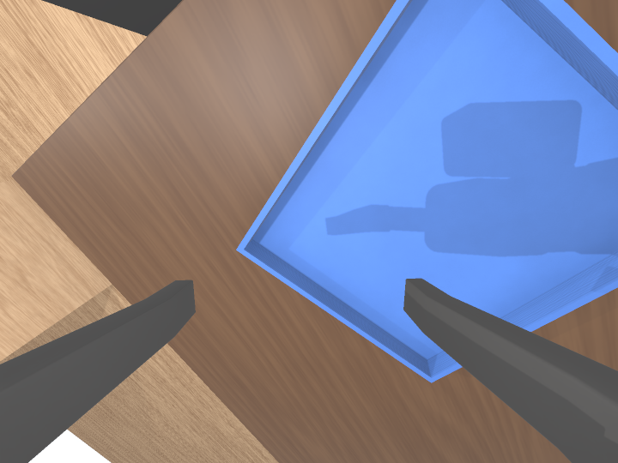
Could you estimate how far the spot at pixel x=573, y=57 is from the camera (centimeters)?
Close to 14.5 cm.
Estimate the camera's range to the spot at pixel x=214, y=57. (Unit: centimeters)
Roughly 19.3 cm from the viewpoint.
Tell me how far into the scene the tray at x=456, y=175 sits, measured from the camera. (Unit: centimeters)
About 19.3 cm from the camera.
